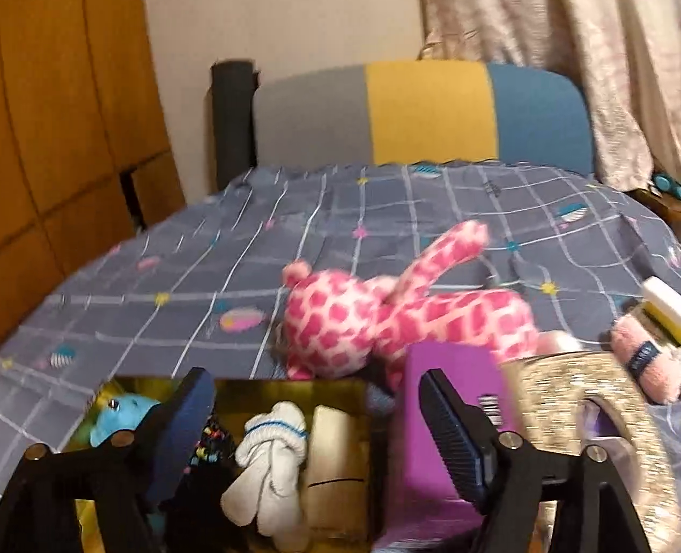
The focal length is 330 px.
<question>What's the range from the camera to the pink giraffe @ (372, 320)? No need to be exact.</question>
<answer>approximately 28 cm</answer>
